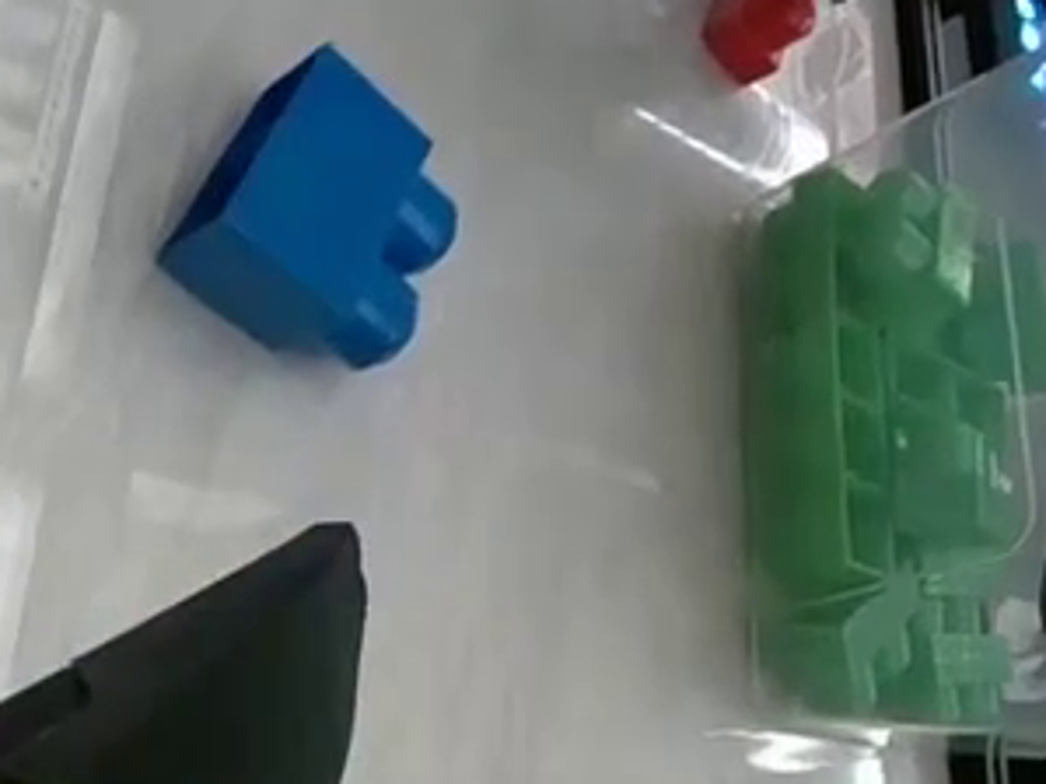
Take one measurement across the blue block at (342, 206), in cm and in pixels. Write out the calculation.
Physical size: about 6.8 cm
Edges: (256, 336), (404, 115)
Size in the image = sqrt((404 - 256)^2 + (336 - 115)^2) = 266 px
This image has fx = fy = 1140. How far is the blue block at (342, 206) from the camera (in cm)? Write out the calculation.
Distance = focal length * physical size / size in the image = 1140 * 6.8 / 266 = 29.1 cm
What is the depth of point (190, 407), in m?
0.268
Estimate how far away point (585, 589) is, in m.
0.351
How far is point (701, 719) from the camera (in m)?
0.375
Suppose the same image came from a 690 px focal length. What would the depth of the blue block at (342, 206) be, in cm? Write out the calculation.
Distance = focal length * physical size / size in the image = 690 * 6.8 / 266 = 17.6 cm
